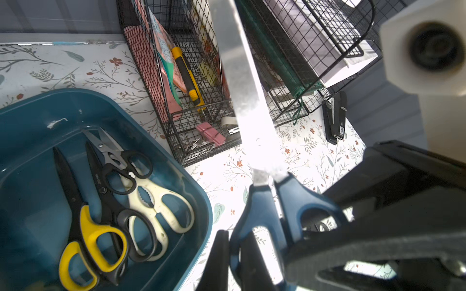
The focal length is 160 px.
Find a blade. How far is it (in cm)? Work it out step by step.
Position in the image: (63, 171)
Edges: (54, 147), (79, 211)
Apparent size = √((79 − 54)² + (211 − 147)²) = 69 px
Physical size ≈ 9.0 cm
Depth = focal length × physical size ÷ apparent size = 160 × 9.0 ÷ 69 = 20.9 cm
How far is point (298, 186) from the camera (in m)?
0.077
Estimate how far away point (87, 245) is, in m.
0.182
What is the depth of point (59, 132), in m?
0.221
